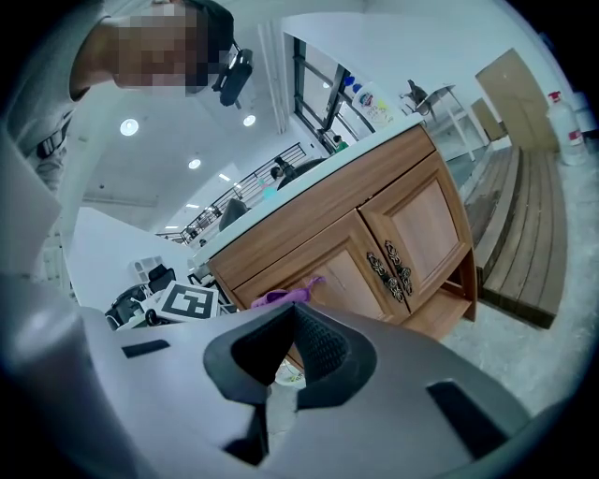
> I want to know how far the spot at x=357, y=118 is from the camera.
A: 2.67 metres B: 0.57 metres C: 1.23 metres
A
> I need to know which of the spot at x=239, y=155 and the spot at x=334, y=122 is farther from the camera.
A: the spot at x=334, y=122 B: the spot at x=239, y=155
B
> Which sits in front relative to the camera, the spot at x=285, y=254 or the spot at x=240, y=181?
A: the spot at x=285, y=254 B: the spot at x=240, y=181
A
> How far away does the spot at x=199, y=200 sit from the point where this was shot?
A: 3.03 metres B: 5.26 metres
B
